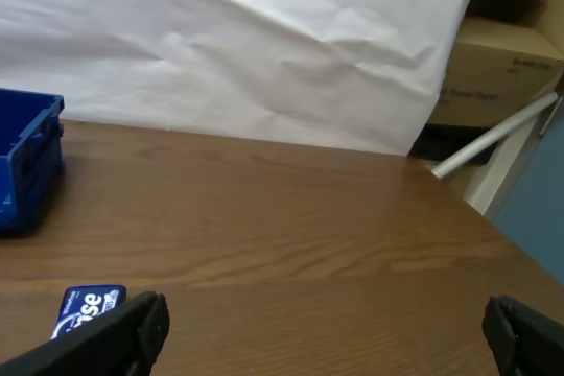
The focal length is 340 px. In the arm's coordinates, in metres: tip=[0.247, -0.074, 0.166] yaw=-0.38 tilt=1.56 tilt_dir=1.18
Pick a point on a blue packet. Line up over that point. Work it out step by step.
Blue packet: at (91, 299)
Going straight down, the gripper lands: below the picture
Offset right in the picture ~ -0.141 m
Offset up in the picture ~ 0.104 m
Picture right, in the arm's axes = (cos(yaw), sin(yaw)) = (cos(-0.38), sin(-0.38)) = (0.929, -0.371)
Picture up, in the arm's axes = (-sin(yaw), cos(yaw)) = (0.371, 0.929)
Move = offset right * picture right + offset up * picture up = -0.141 * (0.929, -0.371) + 0.104 * (0.371, 0.929) = (-0.092, 0.149) m
Goal = tip + move = (0.247, -0.074) + (-0.092, 0.149) = (0.155, 0.075) m
Length of the move = sqrt((-0.092)**2 + 0.149**2) = 0.175 m
Lined up before the move (within 0.02 m)? 0.175 >= 0.02, so no
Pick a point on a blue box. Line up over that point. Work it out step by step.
Blue box: at (30, 165)
Going straight down, the gripper lands: below the picture
Offset right in the picture ~ -0.252 m
Offset up in the picture ~ 0.206 m
Picture right, in the arm's axes = (cos(yaw), sin(yaw)) = (cos(-0.38), sin(-0.38)) = (0.929, -0.371)
Picture up, in the arm's axes = (-sin(yaw), cos(yaw)) = (0.371, 0.929)
Move = offset right * picture right + offset up * picture up = -0.252 * (0.929, -0.371) + 0.206 * (0.371, 0.929) = (-0.158, 0.285) m
Goal = tip + move = (0.247, -0.074) + (-0.158, 0.285) = (0.089, 0.211) m
Length of the move = sqrt((-0.158)**2 + 0.285**2) = 0.326 m
Lined up before the move (within 0.02 m)? 0.326 >= 0.02, so no
